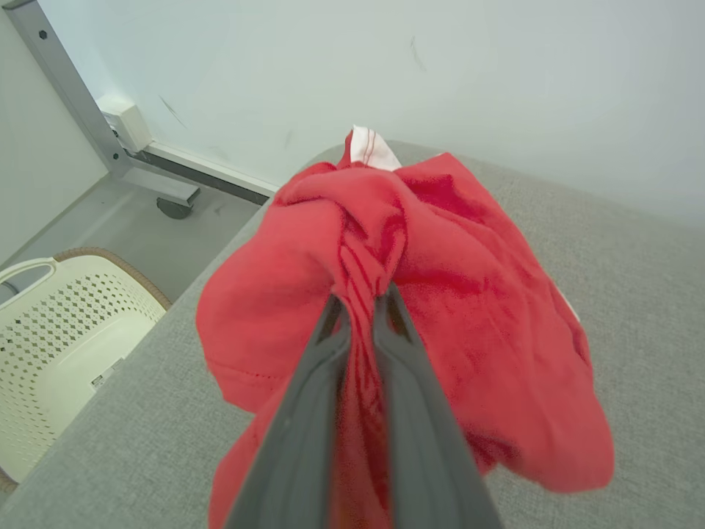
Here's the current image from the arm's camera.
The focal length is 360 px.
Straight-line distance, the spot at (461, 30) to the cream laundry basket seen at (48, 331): 69.9 centimeters.
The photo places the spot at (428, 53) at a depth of 39.0 centimeters.
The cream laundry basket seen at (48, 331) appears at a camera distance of 53.9 centimeters.
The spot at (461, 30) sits 36.1 centimeters from the camera.
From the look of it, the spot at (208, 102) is 59.5 centimeters from the camera.
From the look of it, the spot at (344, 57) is 43.8 centimeters from the camera.
